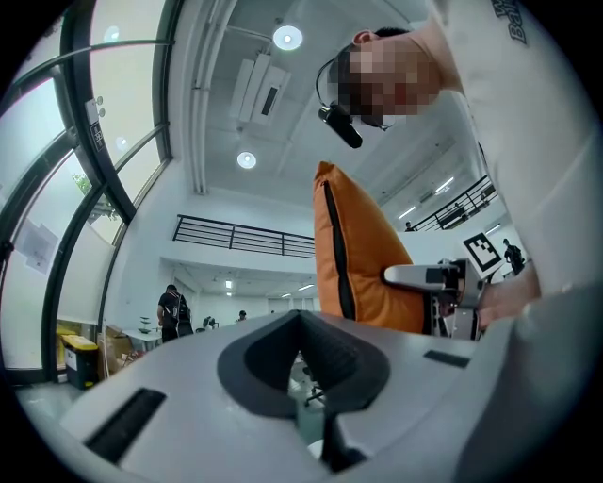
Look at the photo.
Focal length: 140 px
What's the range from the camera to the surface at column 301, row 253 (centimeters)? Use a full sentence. From the lens, the surface at column 301, row 253 is about 466.7 centimeters away.
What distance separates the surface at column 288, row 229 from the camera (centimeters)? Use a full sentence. The depth of the surface at column 288, row 229 is 488.0 centimeters.
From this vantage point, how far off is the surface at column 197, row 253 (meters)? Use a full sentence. From the lens, the surface at column 197, row 253 is about 3.047 meters away.
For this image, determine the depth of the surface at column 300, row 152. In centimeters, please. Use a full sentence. Measured from the camera, the surface at column 300, row 152 is 452.5 centimeters away.
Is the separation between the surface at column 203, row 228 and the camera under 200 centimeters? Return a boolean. false
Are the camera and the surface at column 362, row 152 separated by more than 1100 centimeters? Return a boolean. false
